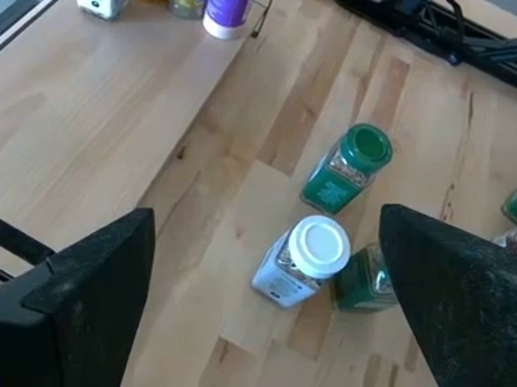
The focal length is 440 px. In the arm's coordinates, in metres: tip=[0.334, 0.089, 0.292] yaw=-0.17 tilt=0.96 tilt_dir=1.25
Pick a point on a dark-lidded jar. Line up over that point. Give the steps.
Dark-lidded jar: pixel (357, 158)
Spot straight below the gripper: (161, 373)
Offset right in the image ≈ 0.147 m
Offset up in the image ≈ 0.158 m
Image right, in the arm's axes = (cos(yaw), sin(yaw)) = (cos(-0.17), sin(-0.17)) = (0.986, -0.169)
Image up, in the arm's axes = (-sin(yaw), cos(yaw)) = (0.169, 0.986)
Move = offset right × image right + offset up × image up = 0.147 × (0.986, -0.169) + 0.158 × (0.169, 0.986) = (0.172, 0.131) m
Target = tip + move = (0.334, 0.089) + (0.172, 0.131) = (0.506, 0.220) m
Length of the move = √(0.172² + 0.131²) = 0.216 m
Already lined up (within 0.02 m)? 0.216 ≥ 0.02, so no
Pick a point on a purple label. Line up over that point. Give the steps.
Purple label: pixel (227, 10)
Spot straight below the gripper: (161, 373)
Offset right in the image ≈ 0.035 m
Offset up in the image ≈ 0.331 m
Image right, in the arm's axes = (cos(yaw), sin(yaw)) = (cos(-0.17), sin(-0.17)) = (0.986, -0.169)
Image up, in the arm's axes = (-sin(yaw), cos(yaw)) = (0.169, 0.986)
Move = offset right × image right + offset up × image up = 0.035 × (0.986, -0.169) + 0.331 × (0.169, 0.986) = (0.090, 0.320) m
Target = tip + move = (0.334, 0.089) + (0.090, 0.320) = (0.424, 0.409) m
Length of the move = √(0.090² + 0.320²) = 0.332 m
Already lined up (within 0.02 m)? 0.332 ≥ 0.02, so no
